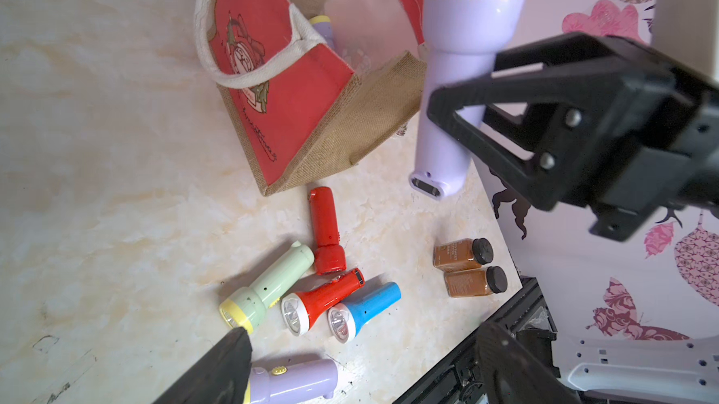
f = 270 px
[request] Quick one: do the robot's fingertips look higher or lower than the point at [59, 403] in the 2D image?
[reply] In the 2D image, the robot's fingertips appear higher than the point at [59, 403].
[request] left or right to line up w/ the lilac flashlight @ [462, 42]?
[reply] Easy: right.
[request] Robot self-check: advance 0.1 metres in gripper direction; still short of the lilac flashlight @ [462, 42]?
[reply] No
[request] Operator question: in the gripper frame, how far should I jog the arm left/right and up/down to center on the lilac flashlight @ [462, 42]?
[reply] Shift 0.048 metres right and 0.089 metres up.
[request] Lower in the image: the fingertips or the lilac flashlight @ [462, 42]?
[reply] In the image, the fingertips appear lower than the lilac flashlight @ [462, 42].
